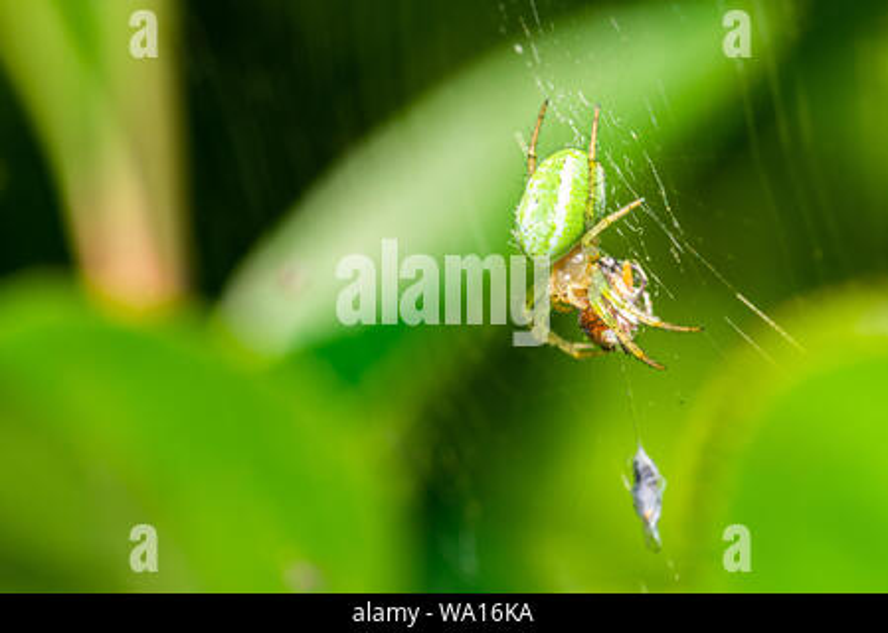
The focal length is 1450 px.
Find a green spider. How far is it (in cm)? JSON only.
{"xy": [580, 256], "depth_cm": 6.2}
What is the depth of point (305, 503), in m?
0.05
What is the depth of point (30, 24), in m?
0.07
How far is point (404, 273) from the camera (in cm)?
6.0
